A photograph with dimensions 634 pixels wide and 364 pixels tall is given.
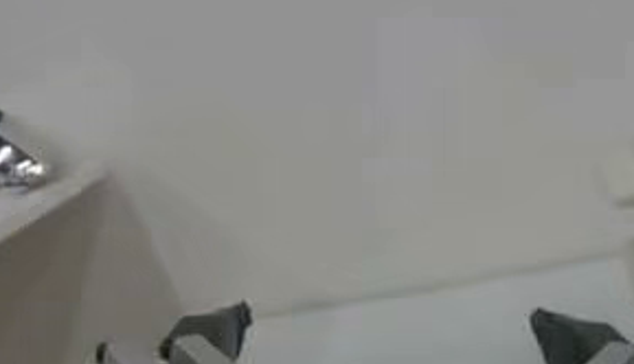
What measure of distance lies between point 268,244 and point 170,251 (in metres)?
0.114

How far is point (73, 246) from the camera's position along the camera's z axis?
844 millimetres

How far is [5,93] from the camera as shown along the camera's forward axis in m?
0.814

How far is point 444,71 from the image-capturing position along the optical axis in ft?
2.352

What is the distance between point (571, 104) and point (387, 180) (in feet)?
0.664

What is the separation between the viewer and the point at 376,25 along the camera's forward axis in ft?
2.358

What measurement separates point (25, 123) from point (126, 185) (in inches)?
5.11

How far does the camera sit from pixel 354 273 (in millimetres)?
789

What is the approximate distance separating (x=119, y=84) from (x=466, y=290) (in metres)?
0.428

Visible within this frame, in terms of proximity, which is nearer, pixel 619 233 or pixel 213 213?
pixel 619 233

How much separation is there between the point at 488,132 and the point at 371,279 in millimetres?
203

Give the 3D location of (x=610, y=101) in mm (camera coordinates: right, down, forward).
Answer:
(290, -79, 692)

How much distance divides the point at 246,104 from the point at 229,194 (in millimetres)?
101

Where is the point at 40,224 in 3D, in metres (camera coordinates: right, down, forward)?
(-0.312, 0.047, 0.841)

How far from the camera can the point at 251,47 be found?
749 mm

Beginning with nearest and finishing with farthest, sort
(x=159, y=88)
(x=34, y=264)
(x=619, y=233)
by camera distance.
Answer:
1. (x=619, y=233)
2. (x=159, y=88)
3. (x=34, y=264)

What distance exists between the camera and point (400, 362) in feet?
2.126

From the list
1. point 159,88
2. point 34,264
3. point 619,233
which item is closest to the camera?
point 619,233

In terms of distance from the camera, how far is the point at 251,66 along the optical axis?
2.472 feet

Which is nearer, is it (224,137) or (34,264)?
(224,137)

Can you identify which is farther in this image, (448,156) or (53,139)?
(53,139)

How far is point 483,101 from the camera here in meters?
0.716

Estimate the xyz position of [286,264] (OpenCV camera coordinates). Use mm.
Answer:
(-33, 89, 802)
